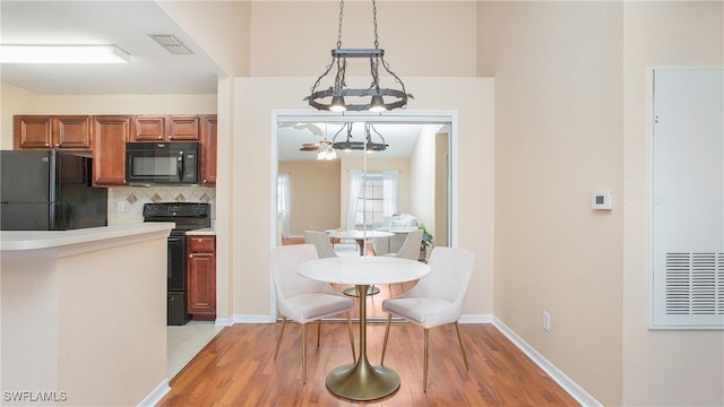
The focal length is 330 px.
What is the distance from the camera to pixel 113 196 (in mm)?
4020

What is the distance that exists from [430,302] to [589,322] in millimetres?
991

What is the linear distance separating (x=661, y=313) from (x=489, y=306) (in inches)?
70.9

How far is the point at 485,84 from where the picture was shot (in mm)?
3469

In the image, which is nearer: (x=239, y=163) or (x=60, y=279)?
(x=60, y=279)

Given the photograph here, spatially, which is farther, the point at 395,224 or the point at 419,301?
the point at 395,224

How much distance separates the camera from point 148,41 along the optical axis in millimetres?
2584

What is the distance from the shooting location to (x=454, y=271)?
8.78 feet

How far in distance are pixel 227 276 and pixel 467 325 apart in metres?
2.48

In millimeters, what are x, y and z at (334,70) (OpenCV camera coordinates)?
(-320, -1536, 3822)

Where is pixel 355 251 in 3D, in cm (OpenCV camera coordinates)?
(-7, 51, 349)

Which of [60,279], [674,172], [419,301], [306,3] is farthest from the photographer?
[306,3]

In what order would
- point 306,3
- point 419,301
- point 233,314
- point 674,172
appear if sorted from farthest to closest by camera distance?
point 306,3
point 233,314
point 419,301
point 674,172

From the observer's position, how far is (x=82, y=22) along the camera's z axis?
235 cm

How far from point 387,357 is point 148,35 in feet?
10.1

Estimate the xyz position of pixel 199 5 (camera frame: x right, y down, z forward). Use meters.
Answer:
(-1.30, -1.59, 2.64)

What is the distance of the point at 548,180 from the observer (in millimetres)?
2443

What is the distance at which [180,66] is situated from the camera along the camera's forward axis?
3086 millimetres

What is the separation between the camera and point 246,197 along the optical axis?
3.41 meters

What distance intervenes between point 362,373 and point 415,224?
5.77ft

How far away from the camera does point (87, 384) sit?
1521mm

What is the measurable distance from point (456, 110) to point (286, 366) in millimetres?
2874

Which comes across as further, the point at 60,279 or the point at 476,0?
the point at 476,0
